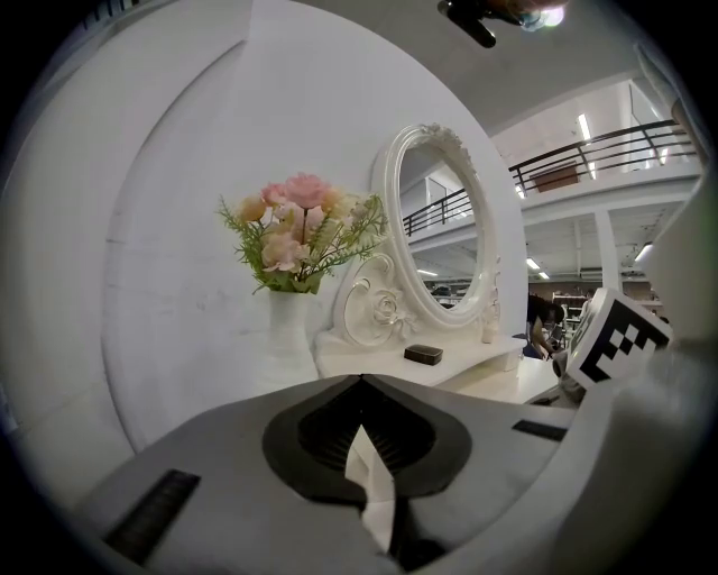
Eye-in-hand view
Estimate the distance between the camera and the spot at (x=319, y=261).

7.3 inches

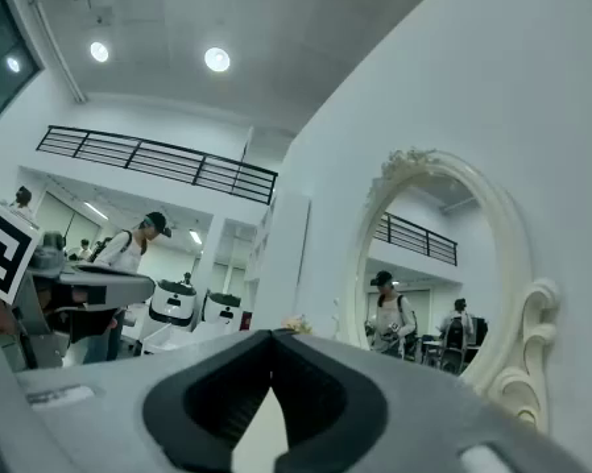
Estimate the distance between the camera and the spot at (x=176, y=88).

139.0 inches

